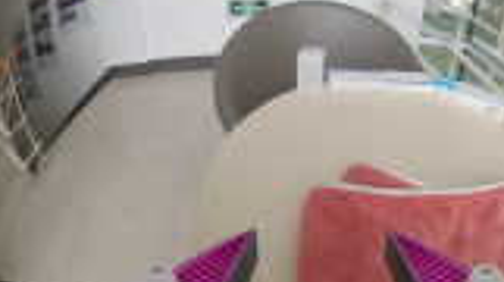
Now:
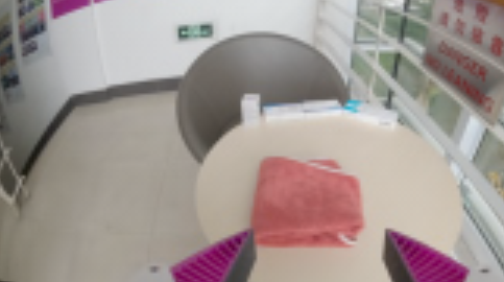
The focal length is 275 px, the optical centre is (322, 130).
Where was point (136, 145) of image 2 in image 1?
[172, 122]
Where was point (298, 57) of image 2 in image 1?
[367, 32]
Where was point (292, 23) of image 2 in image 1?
[356, 6]
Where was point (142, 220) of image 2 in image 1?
[164, 205]
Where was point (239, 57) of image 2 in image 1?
[296, 26]
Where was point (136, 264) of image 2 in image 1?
[147, 254]
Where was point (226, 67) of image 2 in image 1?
[281, 35]
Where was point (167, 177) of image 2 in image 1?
[201, 159]
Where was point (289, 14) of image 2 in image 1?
out of view
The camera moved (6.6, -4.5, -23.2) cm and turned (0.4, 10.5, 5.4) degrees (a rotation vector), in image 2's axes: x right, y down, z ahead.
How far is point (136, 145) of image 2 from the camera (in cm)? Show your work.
Match in image 1: (172, 122)
Lens distortion: too large to triangulate
Depth by eye ≈ 172.2 cm
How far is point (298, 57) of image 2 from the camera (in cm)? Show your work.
Match in image 1: (367, 32)
Lens distortion: too large to triangulate
Depth by eye ≈ 133.3 cm
